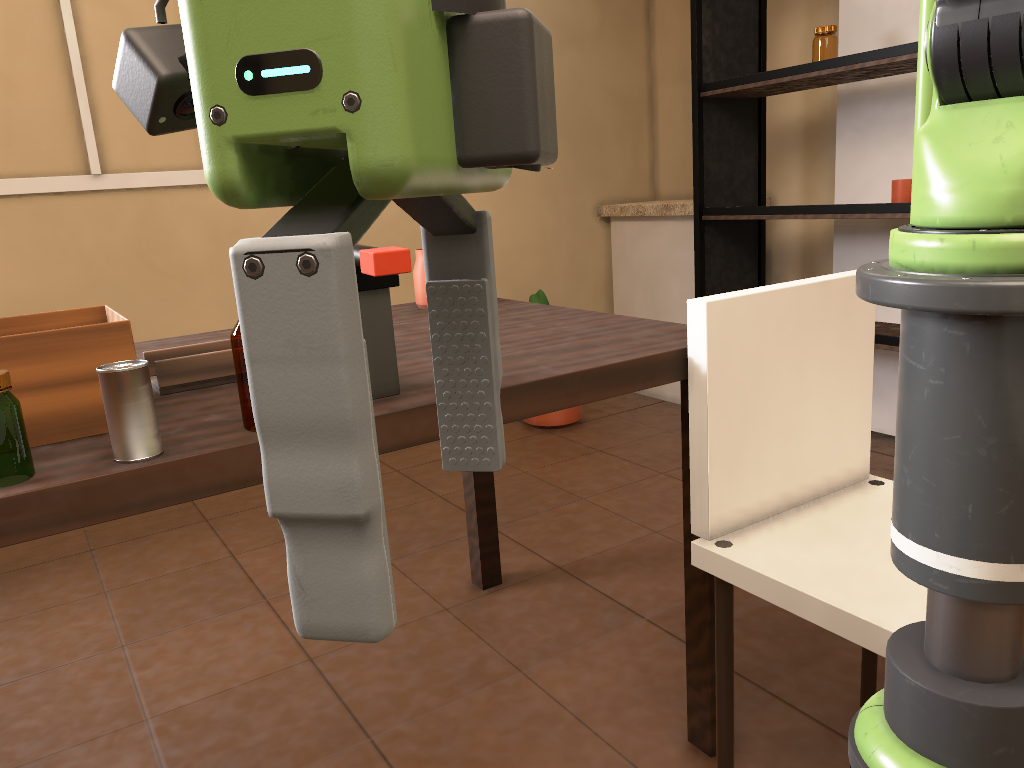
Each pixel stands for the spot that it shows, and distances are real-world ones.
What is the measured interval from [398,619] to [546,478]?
3.301 feet

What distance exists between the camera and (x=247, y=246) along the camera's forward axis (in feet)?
0.541

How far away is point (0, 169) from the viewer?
2.582m

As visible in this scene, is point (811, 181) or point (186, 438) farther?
point (811, 181)

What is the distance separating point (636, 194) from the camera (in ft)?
13.100

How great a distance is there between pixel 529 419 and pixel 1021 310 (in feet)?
9.999

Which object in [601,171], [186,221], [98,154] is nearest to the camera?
[98,154]

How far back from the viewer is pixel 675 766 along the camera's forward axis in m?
1.430

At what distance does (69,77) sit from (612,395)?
7.880 ft

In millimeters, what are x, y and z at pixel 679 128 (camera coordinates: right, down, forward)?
(792, -1209, 3831)

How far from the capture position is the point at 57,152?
2.658 meters

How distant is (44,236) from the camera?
8.781 feet

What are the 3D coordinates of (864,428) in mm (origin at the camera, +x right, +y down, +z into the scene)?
(614, 78, 1411)

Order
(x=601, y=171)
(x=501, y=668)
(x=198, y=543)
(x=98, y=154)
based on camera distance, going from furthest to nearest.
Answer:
(x=601, y=171) > (x=98, y=154) > (x=198, y=543) > (x=501, y=668)

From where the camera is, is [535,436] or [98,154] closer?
[98,154]

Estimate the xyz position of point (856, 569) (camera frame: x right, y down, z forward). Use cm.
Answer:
(47.8, 25.7, 112.3)

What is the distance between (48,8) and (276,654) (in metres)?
2.166

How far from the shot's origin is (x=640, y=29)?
384.4 cm

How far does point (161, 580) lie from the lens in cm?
229.5

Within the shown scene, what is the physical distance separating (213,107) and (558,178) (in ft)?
12.078

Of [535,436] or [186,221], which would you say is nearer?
[186,221]

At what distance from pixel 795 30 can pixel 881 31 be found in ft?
1.670

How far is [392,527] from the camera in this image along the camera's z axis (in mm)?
2550
